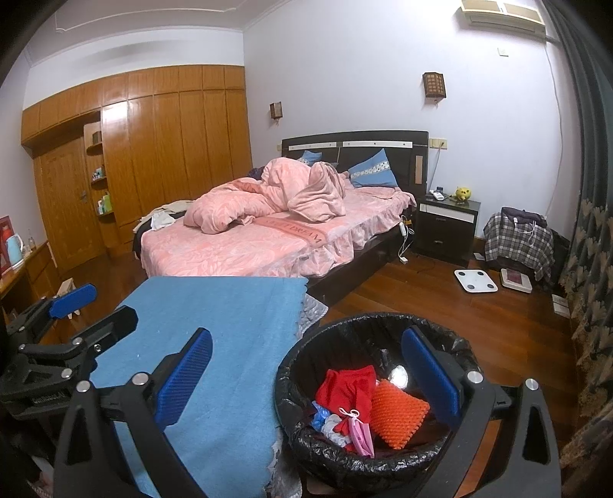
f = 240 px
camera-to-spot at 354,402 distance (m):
0.38
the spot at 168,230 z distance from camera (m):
1.44
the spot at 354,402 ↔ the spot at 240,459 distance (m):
0.23
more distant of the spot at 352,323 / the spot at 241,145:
spot at 241,145
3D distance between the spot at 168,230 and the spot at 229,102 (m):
2.74
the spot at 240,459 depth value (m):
0.23
